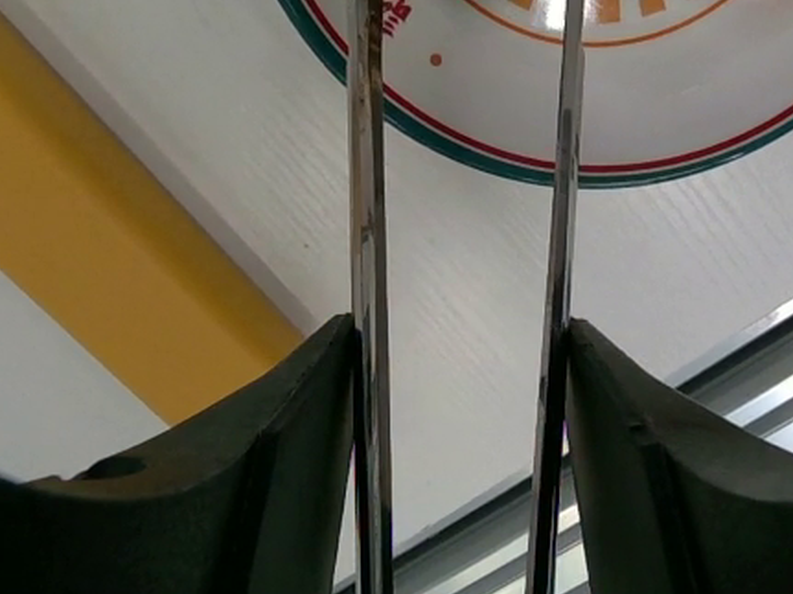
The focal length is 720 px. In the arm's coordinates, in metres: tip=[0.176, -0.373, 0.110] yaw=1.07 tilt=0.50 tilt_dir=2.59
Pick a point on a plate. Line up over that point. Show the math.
Plate: at (705, 68)
Going straight down, the gripper lands at: (461, 199)
Offset right in the image: about 0.074 m
Offset up in the image: about 0.045 m
Image right, in the arm's axes = (cos(yaw), sin(yaw)) = (cos(1.07), sin(1.07)) = (0.480, 0.877)
Image up, in the arm's axes = (-sin(yaw), cos(yaw)) = (-0.877, 0.480)
Move = offset right * image right + offset up * image up = 0.074 * (0.480, 0.877) + 0.045 * (-0.877, 0.480) = (-0.004, 0.086) m
New position = tip + move = (0.176, -0.373) + (-0.004, 0.086) = (0.172, -0.287) m
Length of the move = sqrt((-0.004)^2 + 0.086^2) = 0.086 m
Lined up to begin with (within 0.02 m)? 0.086 >= 0.02, so no
